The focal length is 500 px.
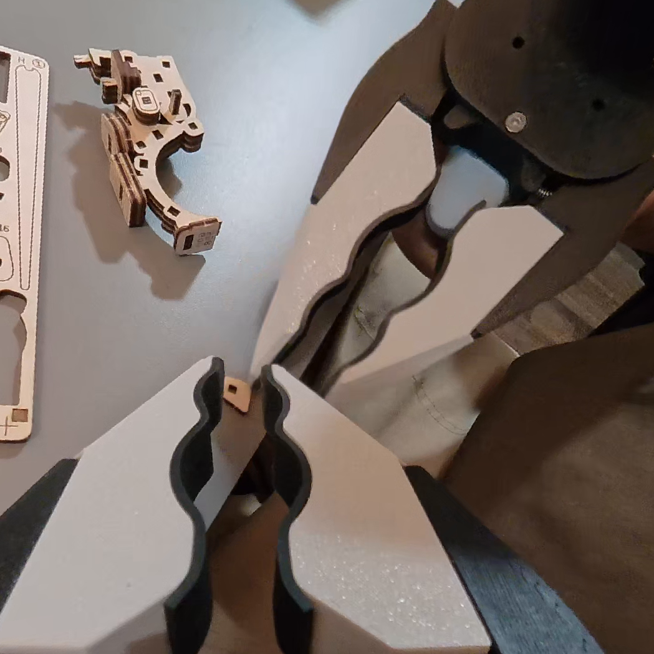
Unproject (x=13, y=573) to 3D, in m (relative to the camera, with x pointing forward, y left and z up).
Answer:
(0.062, 0.046, -0.036)

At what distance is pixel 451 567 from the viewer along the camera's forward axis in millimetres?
73

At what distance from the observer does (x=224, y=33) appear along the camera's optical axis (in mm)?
292

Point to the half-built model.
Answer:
[148,142]

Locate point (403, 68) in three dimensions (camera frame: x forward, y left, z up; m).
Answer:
(0.183, -0.021, 0.078)

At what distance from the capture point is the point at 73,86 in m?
0.22

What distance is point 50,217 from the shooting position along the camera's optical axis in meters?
0.18

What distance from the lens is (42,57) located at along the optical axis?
0.22 meters

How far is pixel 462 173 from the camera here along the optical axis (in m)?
0.20

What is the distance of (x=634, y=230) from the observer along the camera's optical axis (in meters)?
0.31

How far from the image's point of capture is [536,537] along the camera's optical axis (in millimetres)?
225
